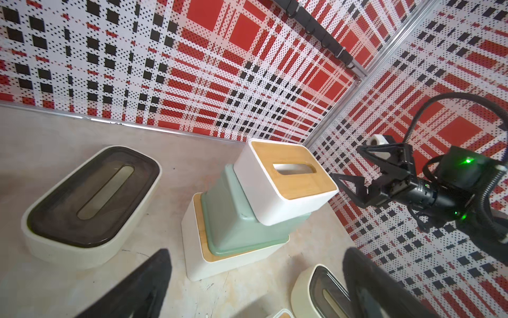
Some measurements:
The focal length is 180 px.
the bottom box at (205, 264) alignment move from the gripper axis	Left: 8.4 cm / down: 19.2 cm
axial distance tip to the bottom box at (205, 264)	12.6 cm
